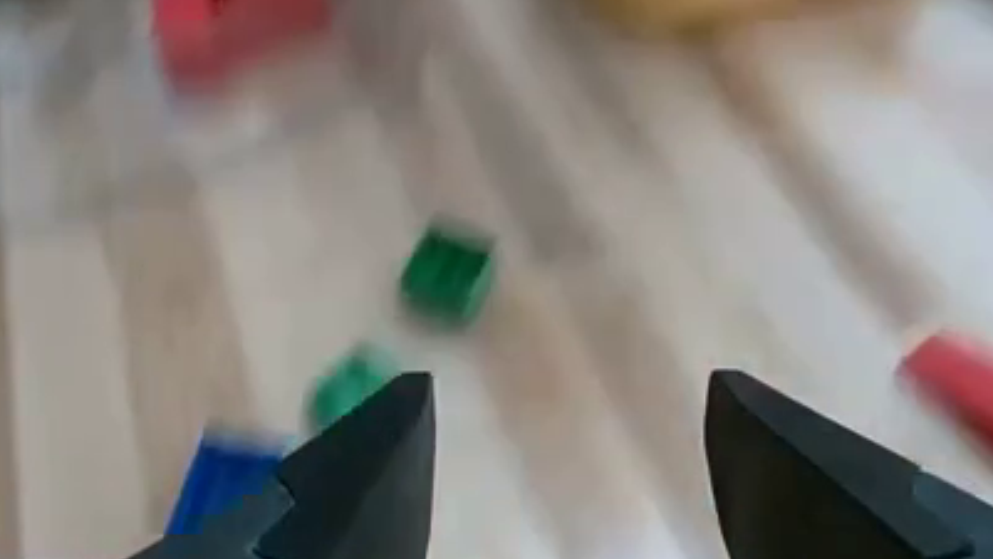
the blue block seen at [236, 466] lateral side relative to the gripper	Left
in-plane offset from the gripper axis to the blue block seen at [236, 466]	Left 10.1 centimeters; down 11.0 centimeters
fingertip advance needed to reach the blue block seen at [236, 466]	14.8 centimeters
